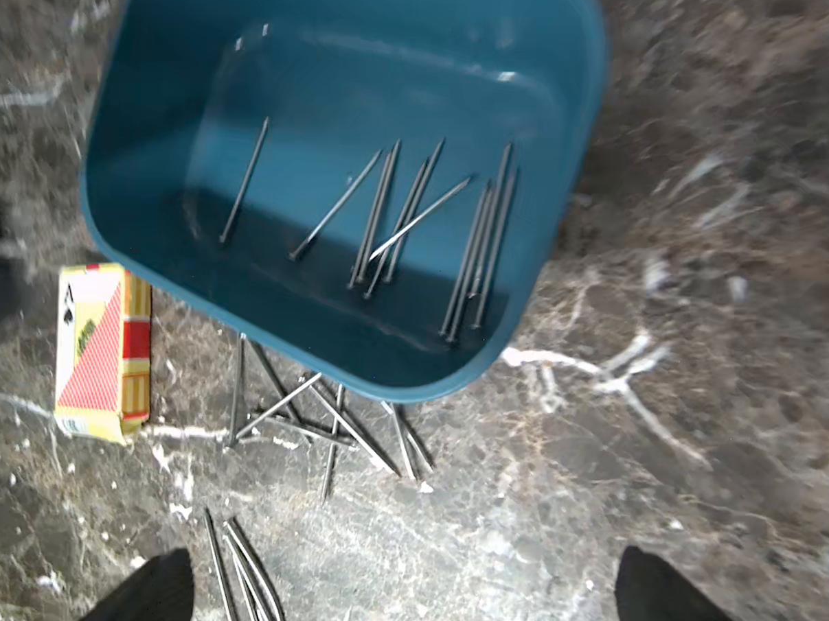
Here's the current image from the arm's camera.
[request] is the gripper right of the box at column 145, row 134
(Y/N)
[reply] Y
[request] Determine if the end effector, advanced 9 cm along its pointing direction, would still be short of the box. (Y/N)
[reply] Y
